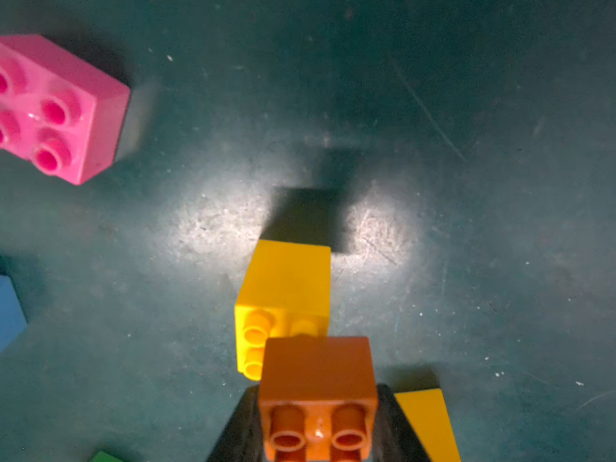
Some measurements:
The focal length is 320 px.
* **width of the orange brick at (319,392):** 3.0 centimeters
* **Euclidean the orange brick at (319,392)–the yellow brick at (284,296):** 3.5 centimeters
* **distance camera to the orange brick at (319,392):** 8.3 centimeters
